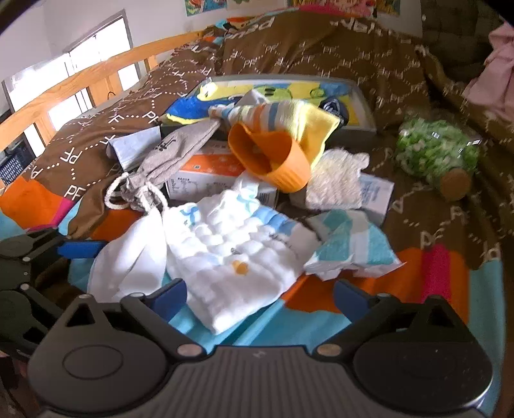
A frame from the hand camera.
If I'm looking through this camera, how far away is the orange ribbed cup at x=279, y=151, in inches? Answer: 8.6 in.
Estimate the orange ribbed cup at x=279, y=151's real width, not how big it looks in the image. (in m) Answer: 0.049 m.
